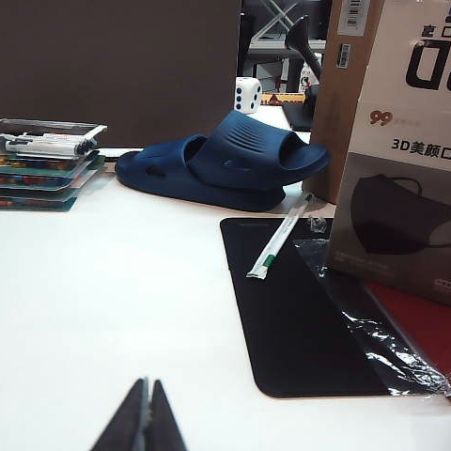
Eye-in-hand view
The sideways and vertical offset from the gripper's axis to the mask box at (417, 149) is 18.9 cm to the right and 4.9 cm down.
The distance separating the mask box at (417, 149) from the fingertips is 33.5 cm.
